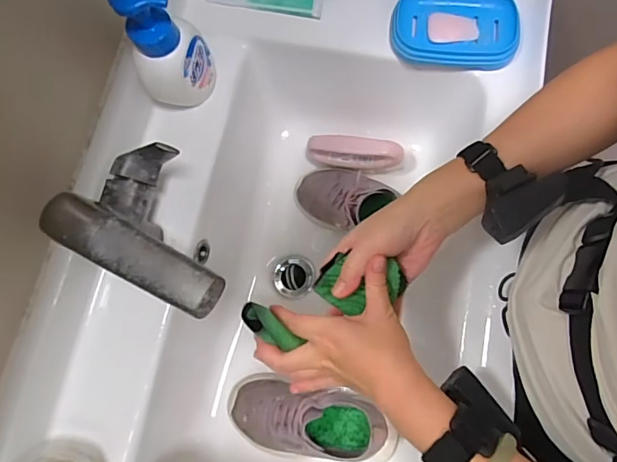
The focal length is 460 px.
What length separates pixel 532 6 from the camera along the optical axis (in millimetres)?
536

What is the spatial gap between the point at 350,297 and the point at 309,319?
0.040 m

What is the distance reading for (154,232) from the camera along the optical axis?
543mm

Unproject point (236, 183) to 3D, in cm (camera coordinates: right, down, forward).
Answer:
(-10.0, -6.9, 67.8)

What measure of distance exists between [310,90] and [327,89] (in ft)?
0.077

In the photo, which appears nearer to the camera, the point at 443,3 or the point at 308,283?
the point at 443,3

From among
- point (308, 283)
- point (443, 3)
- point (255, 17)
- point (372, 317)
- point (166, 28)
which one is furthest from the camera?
point (308, 283)

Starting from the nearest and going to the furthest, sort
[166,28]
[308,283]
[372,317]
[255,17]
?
[372,317] < [166,28] < [255,17] < [308,283]

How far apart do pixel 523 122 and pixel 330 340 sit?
24.3 centimetres

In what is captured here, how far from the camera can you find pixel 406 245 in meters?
0.392

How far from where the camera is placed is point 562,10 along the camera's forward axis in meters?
0.595

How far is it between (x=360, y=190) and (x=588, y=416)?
339mm

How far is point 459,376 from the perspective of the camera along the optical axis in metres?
0.392

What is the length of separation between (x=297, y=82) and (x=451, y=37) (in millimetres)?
210

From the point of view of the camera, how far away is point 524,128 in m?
0.366

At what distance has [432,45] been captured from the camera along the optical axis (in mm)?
523

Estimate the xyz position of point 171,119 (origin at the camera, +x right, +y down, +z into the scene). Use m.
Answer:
(-0.162, -0.136, 0.583)

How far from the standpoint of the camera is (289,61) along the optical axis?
600mm

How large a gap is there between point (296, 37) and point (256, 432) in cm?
47.8

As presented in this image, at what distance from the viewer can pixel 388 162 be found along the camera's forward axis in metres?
0.601

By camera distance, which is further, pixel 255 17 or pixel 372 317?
pixel 255 17

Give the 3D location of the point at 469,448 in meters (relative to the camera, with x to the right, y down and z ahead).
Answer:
(0.113, 0.152, 0.319)

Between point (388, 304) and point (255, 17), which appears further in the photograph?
point (255, 17)
